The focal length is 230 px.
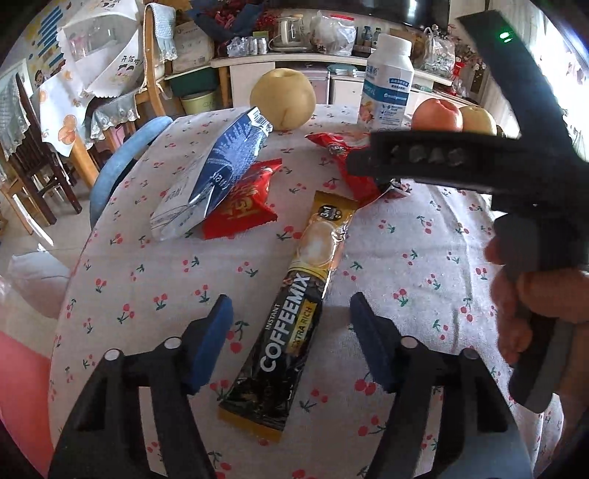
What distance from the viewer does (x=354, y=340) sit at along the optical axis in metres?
0.111

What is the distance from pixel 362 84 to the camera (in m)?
0.984

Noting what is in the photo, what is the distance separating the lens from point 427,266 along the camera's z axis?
5.39 inches

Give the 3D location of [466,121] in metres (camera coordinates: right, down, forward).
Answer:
(0.250, -0.170, 0.214)

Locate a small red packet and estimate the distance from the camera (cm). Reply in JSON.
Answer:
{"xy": [239, 210], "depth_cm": 14.6}

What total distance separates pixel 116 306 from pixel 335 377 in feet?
0.487

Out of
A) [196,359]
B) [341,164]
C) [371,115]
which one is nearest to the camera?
[196,359]

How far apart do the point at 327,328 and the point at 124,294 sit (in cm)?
13.8

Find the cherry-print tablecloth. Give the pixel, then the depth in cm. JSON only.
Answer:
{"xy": [147, 294], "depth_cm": 12.6}

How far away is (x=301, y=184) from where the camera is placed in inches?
7.40

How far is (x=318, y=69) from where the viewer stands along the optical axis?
3.107ft

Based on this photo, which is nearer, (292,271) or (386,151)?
(386,151)

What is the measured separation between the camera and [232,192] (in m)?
0.150

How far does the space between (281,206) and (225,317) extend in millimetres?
98

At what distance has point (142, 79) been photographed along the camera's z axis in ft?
2.416

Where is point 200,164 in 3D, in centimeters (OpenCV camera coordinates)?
(-6.0, -5.0, 13.5)

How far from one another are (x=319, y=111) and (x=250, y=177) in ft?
0.697

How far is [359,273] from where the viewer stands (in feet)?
0.447

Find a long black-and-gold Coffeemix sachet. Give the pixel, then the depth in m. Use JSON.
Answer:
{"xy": [291, 324], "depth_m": 0.107}

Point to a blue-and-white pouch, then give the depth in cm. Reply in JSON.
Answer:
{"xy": [209, 176], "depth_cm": 12.9}

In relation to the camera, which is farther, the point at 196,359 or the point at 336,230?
the point at 336,230
